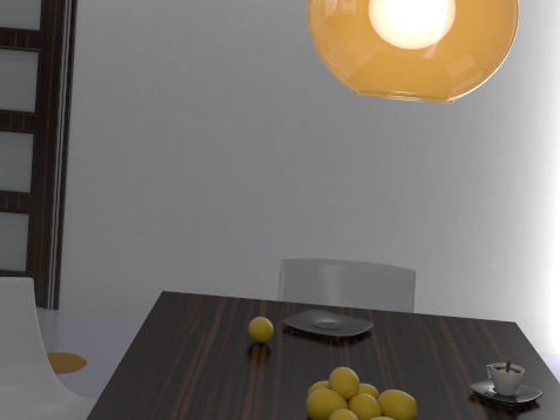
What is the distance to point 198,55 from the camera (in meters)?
5.61

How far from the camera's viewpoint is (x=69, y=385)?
4.68m

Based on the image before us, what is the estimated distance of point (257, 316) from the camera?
10.3ft

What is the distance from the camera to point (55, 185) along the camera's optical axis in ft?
18.9

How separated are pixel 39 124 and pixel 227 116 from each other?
104 cm

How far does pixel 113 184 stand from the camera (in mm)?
5741

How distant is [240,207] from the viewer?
5.74m

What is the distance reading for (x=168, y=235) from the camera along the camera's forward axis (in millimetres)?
5778

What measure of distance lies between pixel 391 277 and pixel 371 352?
1054 mm

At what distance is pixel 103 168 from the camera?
5726 millimetres

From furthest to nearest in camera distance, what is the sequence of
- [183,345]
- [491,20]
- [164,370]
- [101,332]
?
1. [101,332]
2. [183,345]
3. [164,370]
4. [491,20]

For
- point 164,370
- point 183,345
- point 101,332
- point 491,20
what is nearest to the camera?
point 491,20

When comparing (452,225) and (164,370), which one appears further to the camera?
(452,225)

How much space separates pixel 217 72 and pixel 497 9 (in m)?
4.08

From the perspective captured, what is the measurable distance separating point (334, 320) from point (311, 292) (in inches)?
31.0

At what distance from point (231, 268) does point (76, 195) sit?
0.94m

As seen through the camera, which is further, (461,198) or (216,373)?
(461,198)

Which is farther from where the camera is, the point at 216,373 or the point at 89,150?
the point at 89,150

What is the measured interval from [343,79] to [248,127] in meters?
3.96

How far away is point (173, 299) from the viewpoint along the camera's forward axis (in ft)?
10.6

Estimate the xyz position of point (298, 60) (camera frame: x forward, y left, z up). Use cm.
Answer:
(560, -10, 81)

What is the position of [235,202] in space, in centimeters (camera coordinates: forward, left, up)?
(574, 25, 4)

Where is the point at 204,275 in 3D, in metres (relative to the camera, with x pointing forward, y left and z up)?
(5.81, 0.42, -0.36)
